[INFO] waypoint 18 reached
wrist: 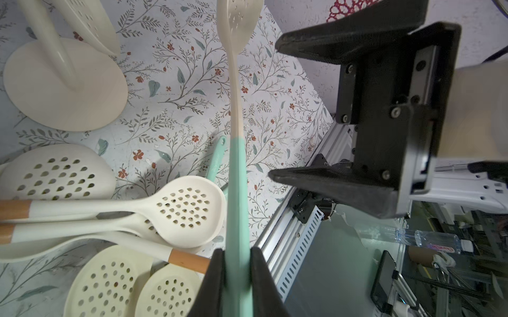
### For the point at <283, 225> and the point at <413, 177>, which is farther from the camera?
The point at <283, 225>

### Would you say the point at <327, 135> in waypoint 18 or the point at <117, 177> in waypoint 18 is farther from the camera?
The point at <327, 135> in waypoint 18

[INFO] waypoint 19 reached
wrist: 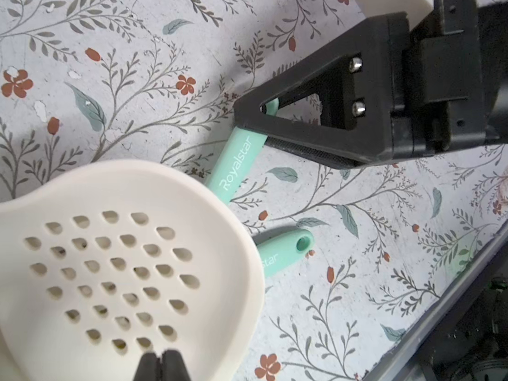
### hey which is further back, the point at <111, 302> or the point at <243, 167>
The point at <243, 167>

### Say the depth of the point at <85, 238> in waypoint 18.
About 24.4cm

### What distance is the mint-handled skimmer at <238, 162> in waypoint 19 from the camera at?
About 19.4cm

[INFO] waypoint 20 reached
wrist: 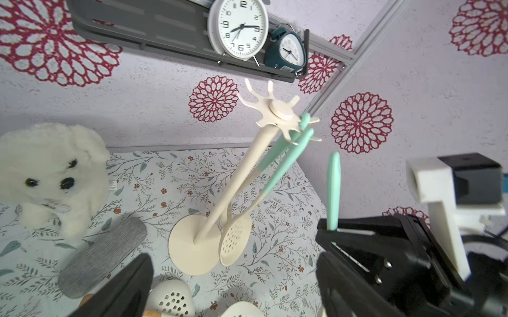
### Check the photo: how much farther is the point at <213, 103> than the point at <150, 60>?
About 17.4cm

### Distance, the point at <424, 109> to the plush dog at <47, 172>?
About 86.0cm

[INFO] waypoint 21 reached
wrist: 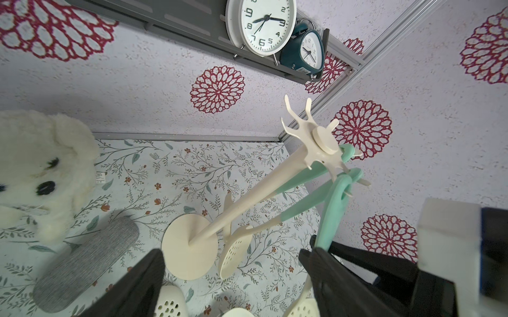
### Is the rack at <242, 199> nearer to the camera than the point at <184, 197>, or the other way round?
The rack at <242, 199>

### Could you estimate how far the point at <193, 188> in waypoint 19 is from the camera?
About 12.2cm

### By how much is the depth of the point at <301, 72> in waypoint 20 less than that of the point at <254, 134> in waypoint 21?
28.4cm

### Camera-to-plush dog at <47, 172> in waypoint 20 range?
About 23.7cm

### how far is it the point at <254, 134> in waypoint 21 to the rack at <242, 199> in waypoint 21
About 54.5cm

